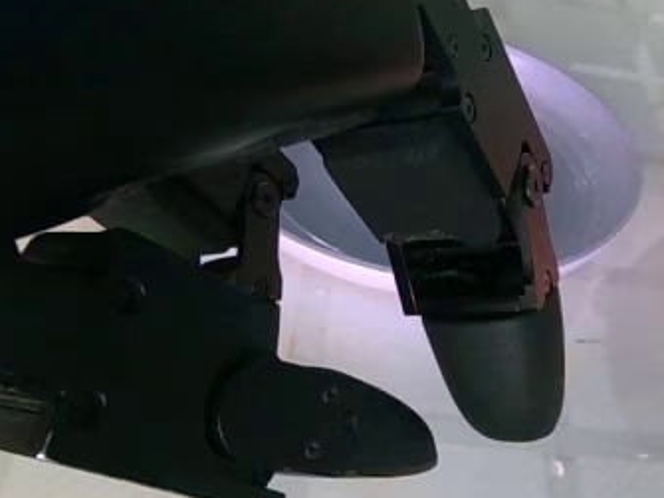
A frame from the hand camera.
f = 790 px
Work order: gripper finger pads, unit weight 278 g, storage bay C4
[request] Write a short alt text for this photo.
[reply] A black robotic hand hovers over a pale purple round dish on a shiny light surface.
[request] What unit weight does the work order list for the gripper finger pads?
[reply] 278 g
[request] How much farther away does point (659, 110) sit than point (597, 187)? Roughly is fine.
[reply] Approximately 4 inches
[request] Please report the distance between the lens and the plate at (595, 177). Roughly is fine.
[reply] Approximately 14 inches
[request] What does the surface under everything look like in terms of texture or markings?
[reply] It is pale and glossy, with faint lines and blurry reflections.
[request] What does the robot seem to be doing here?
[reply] Reaching toward a round dish
